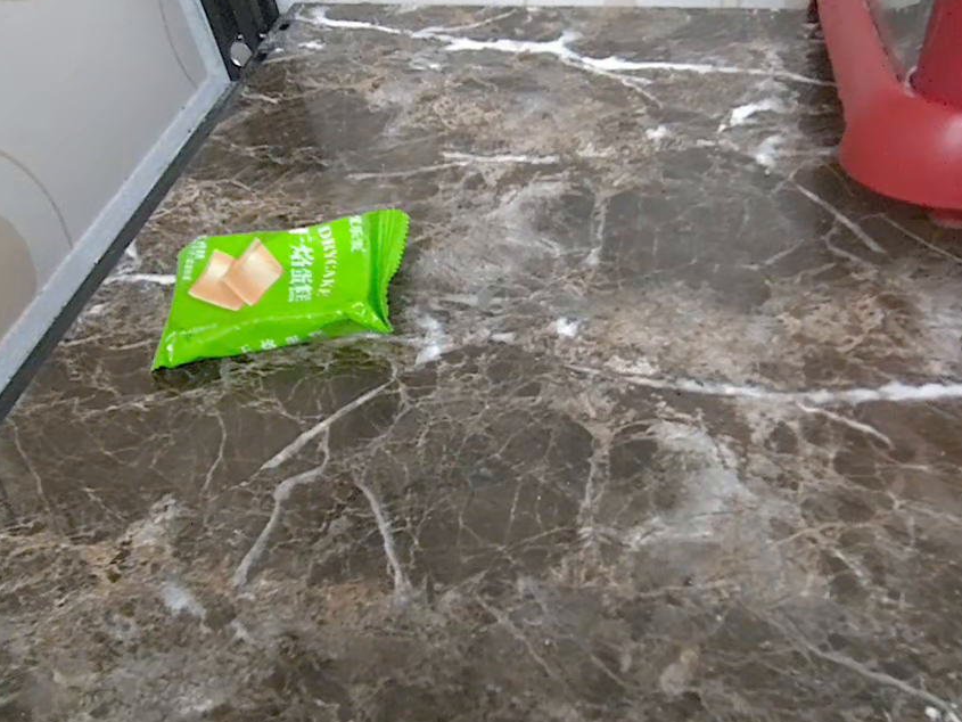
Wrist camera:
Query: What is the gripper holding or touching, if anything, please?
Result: Nothing that can be seen
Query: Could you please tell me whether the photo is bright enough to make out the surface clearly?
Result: Yes, the lighting is bright enough to see the marbled surface and its veins clearly.
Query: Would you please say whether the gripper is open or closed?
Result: That can't be told from this photo, as no gripper fingers are clearly visible.
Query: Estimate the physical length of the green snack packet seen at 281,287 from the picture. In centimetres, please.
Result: 7.7
